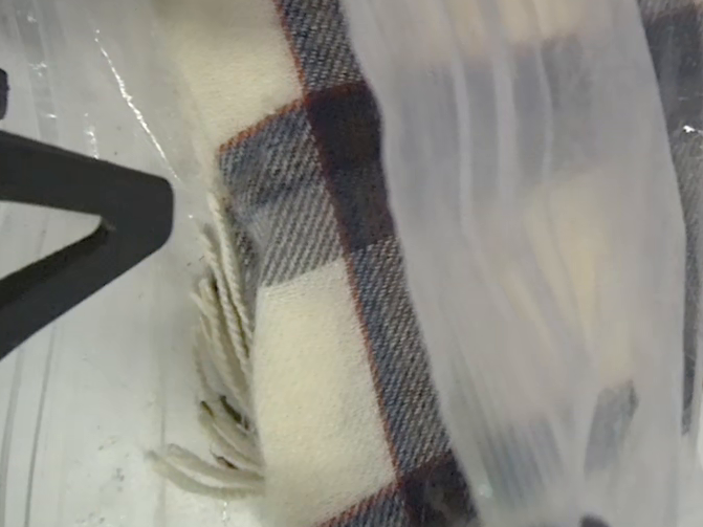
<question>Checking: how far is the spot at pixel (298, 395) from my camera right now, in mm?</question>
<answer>Somewhere near 272 millimetres.</answer>
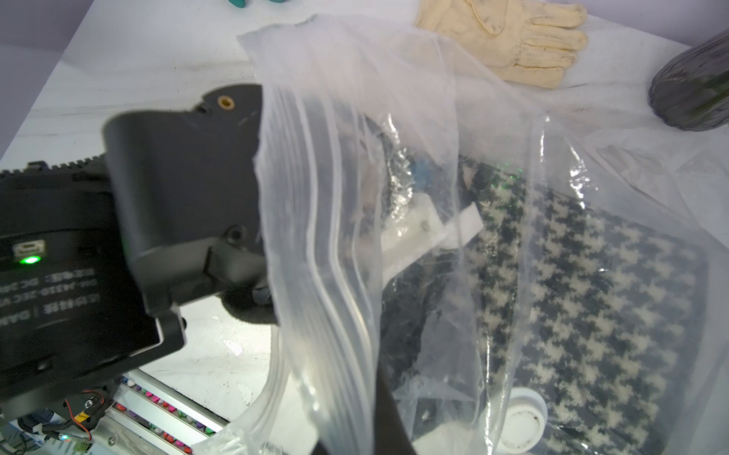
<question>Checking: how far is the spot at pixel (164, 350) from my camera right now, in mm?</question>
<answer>Somewhere near 114 millimetres.</answer>
